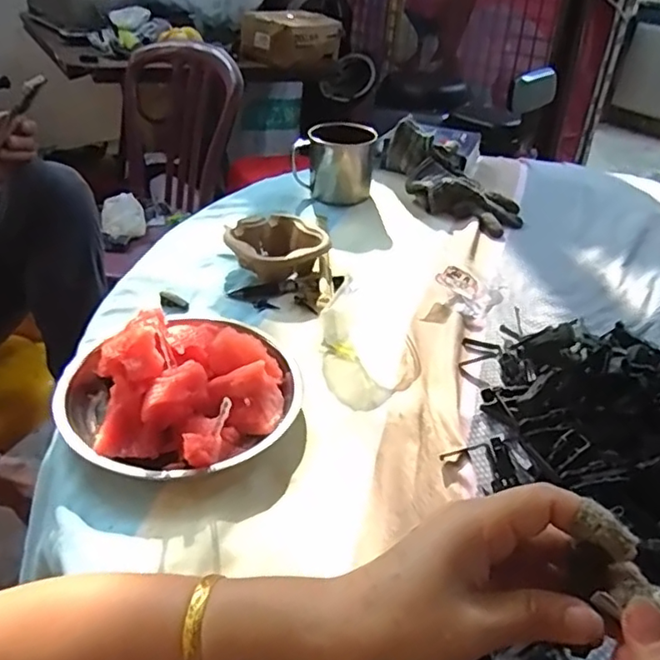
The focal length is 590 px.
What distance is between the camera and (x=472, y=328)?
628 millimetres

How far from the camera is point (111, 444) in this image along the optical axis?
440 millimetres

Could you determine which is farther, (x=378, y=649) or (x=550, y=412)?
(x=550, y=412)

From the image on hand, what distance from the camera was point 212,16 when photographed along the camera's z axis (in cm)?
221.2

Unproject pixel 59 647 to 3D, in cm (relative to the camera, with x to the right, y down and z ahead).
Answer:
(-12.5, 14.7, 27.3)

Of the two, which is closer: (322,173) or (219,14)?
(322,173)

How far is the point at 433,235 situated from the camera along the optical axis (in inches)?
31.48

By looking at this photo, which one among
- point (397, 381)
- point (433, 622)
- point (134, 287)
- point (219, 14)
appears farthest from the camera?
point (219, 14)

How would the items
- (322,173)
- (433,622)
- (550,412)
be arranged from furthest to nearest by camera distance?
1. (322,173)
2. (550,412)
3. (433,622)

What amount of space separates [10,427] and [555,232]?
989 mm

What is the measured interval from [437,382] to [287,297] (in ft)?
0.629

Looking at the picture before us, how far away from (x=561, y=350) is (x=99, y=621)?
43.7cm

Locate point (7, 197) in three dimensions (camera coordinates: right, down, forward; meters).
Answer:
(-0.560, -0.231, 1.028)

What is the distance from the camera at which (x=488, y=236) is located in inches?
32.16

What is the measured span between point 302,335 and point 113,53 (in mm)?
1692

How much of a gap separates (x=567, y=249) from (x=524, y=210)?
0.396ft

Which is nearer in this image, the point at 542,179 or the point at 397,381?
the point at 397,381

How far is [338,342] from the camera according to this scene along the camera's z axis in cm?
58.0

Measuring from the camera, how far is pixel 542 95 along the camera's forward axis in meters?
1.981

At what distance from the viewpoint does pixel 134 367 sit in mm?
442

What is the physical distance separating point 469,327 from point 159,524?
1.218 ft

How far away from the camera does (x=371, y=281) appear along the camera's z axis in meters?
0.683

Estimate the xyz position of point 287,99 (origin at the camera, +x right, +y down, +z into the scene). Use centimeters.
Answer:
(-18.0, -98.3, 252.8)
